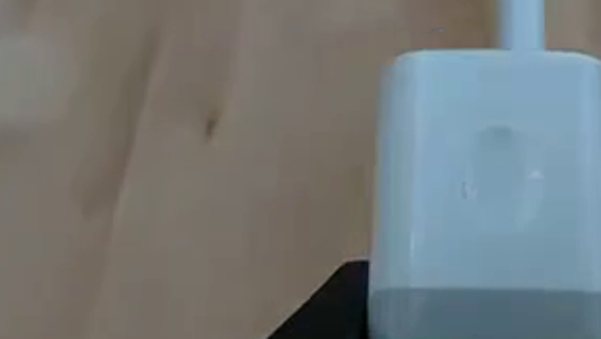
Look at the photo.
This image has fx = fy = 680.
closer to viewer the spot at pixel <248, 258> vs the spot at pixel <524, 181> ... the spot at pixel <524, 181>
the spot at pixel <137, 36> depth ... 37.6 cm
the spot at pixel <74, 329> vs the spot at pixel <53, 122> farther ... the spot at pixel <53, 122>
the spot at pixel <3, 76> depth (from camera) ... 39.0 cm
